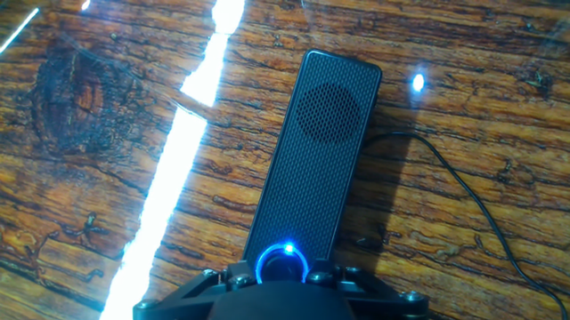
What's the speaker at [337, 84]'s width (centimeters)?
5.6 cm
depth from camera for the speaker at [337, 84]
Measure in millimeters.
284 mm
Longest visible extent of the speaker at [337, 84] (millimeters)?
143 mm
